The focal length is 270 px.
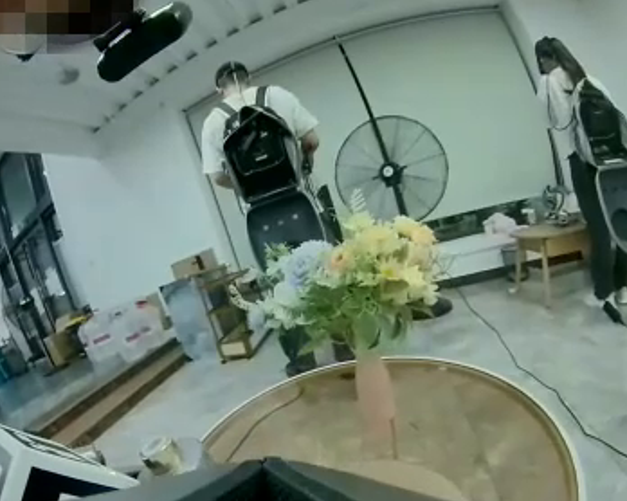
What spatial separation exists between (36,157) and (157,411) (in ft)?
15.327

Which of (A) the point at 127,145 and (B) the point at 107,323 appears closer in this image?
(B) the point at 107,323

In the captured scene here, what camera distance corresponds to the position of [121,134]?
2.605 m

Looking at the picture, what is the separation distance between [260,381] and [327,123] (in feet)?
7.399

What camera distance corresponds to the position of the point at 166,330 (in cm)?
262.5

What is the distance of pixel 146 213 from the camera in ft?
8.778

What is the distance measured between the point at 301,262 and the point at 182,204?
2664 millimetres

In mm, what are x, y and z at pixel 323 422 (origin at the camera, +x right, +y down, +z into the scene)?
(32, 357, 505)

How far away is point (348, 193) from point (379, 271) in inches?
68.22

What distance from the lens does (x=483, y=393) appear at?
0.393m

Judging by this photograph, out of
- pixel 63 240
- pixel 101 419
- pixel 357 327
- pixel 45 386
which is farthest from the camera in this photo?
pixel 63 240

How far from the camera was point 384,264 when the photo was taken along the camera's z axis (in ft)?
0.907

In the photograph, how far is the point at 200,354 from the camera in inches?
84.52

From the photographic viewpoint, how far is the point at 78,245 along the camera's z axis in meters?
2.860

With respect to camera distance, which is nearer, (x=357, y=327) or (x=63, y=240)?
(x=357, y=327)

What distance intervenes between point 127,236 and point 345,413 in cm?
315.4

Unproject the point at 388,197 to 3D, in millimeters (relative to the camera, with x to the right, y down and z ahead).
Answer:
(505, -367, 1928)

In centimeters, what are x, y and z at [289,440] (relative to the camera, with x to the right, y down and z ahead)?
(-3.9, 39.0, 47.7)

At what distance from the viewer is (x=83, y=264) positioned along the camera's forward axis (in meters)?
2.876

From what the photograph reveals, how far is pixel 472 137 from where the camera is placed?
2.396m

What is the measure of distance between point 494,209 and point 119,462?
334.4 cm

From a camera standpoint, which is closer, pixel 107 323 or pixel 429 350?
pixel 429 350

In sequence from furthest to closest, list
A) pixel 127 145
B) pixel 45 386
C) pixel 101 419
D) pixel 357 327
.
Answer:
pixel 127 145
pixel 45 386
pixel 101 419
pixel 357 327
